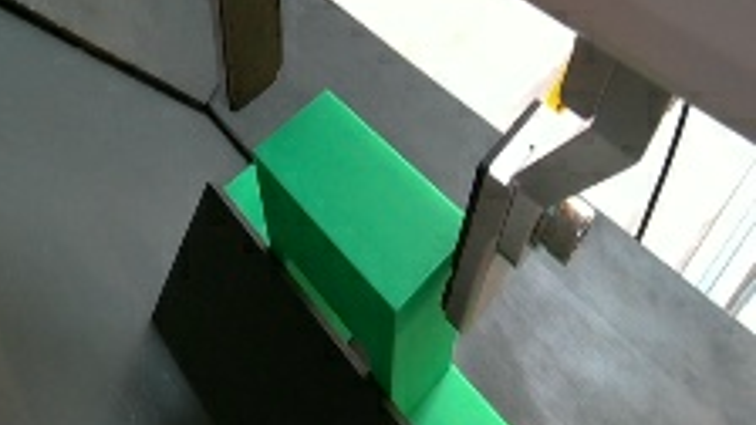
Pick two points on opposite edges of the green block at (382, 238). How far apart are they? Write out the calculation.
Actual size ≈ 4.2 cm
Edges: (318, 289), (440, 193)
Size in the image = √((440 - 318)² + (289 - 193)²) = 155 px
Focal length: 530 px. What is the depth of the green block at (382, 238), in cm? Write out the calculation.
Depth = focal length × actual size / size in the image = 530 × 4.2 / 155 = 14.4 cm
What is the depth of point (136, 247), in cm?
24.5
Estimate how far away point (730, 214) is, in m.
0.46
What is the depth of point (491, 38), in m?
0.60
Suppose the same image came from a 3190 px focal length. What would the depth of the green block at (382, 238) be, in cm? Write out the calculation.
Depth = focal length × actual size / size in the image = 3190 × 4.2 / 155 = 86.4 cm
